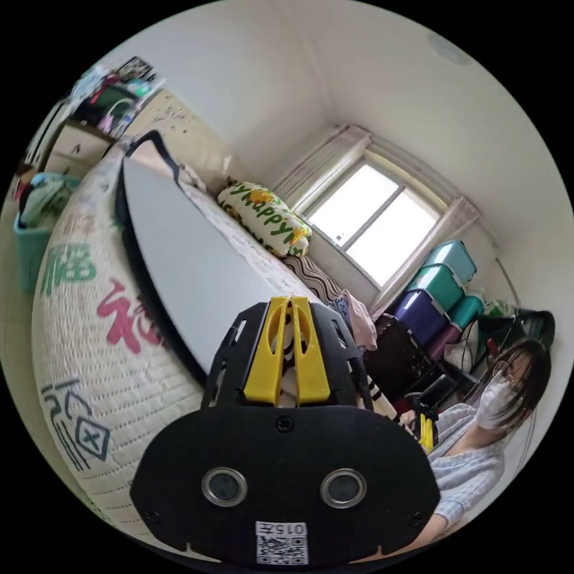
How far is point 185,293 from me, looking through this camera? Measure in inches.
approximately 9.1 in

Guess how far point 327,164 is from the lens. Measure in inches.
approximately 72.2 in

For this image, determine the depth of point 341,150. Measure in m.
approximately 1.776 m

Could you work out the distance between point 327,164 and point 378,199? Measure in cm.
approximately 85.0 cm

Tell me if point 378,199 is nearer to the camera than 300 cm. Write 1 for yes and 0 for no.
1

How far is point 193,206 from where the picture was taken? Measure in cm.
approximately 73.8 cm

